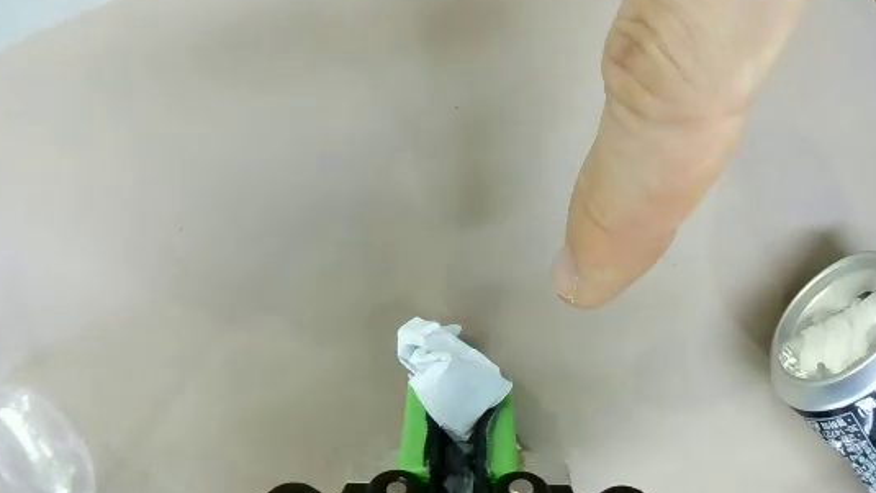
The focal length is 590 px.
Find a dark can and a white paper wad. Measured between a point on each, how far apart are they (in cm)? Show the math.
Dark can: at (863, 384), depth ≈ 11.1 cm
White paper wad: at (452, 374), depth ≈ 13.8 cm
Gap in the image plane ≈ 9.7 cm
Depth gap = 13.8 - 11.1 = 2.7 cm
Distance = √(gap in the image plane² + depth gap²) = √(9.7² + 2.7²) = 10.1 cm
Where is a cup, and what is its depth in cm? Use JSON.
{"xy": [12, 465], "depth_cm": 17.3}
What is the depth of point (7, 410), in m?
0.167
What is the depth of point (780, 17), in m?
0.063
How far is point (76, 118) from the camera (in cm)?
14.3
